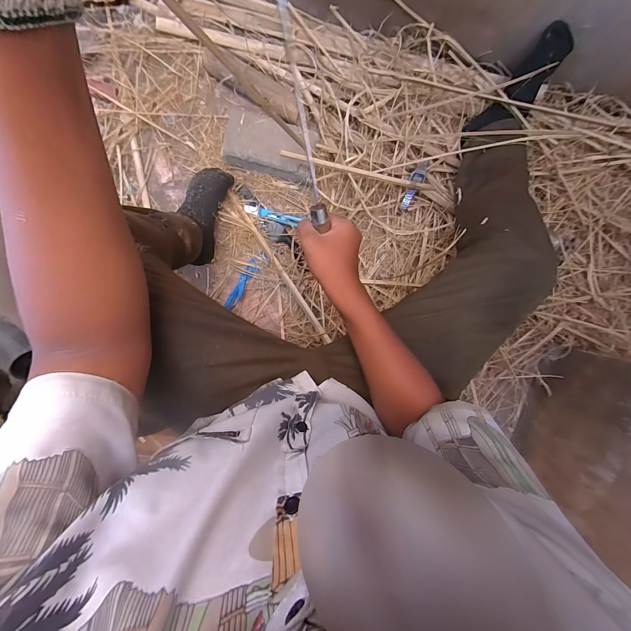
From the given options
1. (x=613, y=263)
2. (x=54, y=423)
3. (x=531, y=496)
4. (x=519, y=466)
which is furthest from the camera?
(x=613, y=263)

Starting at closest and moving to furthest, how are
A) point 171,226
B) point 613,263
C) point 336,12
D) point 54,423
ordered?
point 54,423, point 171,226, point 336,12, point 613,263

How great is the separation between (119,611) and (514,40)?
965mm

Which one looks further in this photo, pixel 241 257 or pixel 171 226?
pixel 241 257

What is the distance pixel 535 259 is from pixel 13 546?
0.553 metres

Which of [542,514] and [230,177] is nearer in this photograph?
[542,514]

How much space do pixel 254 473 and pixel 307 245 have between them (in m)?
0.260

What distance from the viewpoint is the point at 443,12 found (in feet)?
1.865

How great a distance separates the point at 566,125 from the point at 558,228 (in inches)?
8.67

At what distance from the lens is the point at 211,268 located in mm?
709

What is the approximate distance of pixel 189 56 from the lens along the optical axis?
0.657m

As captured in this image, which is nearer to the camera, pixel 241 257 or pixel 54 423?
pixel 54 423

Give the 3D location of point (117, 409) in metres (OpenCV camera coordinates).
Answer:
(-0.153, 0.073, 0.219)

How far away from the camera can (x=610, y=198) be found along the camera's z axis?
64.6 centimetres

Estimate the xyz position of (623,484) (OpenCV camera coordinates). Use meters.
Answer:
(0.558, 0.306, 0.514)

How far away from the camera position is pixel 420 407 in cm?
35.7

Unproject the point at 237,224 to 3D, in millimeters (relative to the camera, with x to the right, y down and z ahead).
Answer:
(-190, -223, 692)

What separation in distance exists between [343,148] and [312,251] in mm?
407

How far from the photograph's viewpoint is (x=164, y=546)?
16.6cm

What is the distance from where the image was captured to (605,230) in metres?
0.663

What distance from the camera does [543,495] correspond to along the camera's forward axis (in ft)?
0.759

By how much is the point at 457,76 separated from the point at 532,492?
810mm

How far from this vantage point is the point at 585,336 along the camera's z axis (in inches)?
26.17
